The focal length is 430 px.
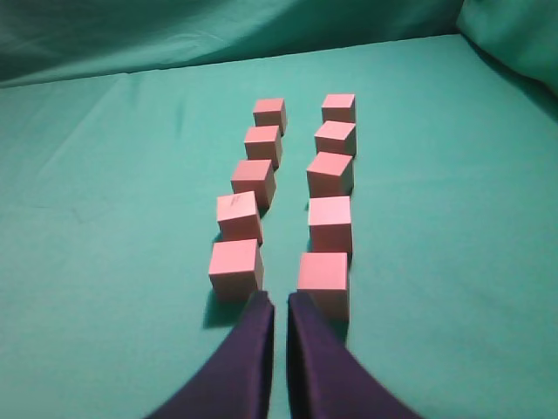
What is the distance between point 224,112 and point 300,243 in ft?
0.858

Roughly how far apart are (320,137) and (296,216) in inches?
3.49

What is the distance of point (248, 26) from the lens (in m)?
0.656

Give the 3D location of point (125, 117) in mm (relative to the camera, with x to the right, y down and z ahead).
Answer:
(-199, -98, 552)

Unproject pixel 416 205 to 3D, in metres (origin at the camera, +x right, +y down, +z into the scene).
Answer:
(0.105, 0.009, 0.333)

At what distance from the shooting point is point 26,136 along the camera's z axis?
1.799ft

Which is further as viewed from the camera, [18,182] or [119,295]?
[18,182]

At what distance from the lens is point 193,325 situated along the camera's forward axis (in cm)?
27.0

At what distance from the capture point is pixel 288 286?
0.936 ft

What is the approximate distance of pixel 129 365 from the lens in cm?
25.2

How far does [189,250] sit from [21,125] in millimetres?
404

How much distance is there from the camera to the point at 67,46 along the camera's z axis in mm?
712

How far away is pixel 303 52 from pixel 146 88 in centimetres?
24.3

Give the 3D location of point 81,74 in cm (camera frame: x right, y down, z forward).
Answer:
(-33.2, -19.8, 71.7)

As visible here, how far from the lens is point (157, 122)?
527 mm

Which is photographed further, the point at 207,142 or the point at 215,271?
the point at 207,142

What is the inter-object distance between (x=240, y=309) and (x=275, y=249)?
5.9cm

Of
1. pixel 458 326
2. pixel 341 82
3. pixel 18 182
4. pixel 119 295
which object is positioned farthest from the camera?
pixel 341 82

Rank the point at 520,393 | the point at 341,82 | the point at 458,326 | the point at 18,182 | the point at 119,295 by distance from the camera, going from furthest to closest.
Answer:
the point at 341,82
the point at 18,182
the point at 119,295
the point at 458,326
the point at 520,393

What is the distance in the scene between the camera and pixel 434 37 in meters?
0.624

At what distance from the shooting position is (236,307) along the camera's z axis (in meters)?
0.278

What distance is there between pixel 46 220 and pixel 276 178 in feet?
0.694

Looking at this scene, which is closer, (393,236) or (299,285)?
(299,285)
